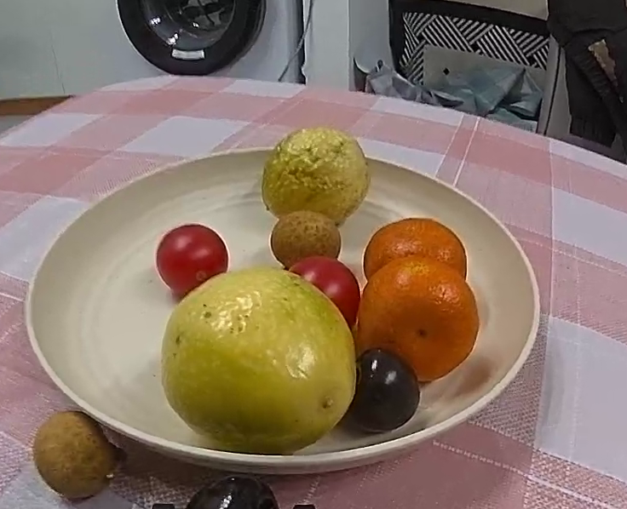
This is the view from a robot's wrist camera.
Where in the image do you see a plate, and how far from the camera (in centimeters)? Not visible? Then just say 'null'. x=71, y=352, 17.8 centimetres
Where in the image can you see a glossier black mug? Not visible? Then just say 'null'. null
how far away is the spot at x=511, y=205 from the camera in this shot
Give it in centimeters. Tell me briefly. 31.0 centimetres from the camera.
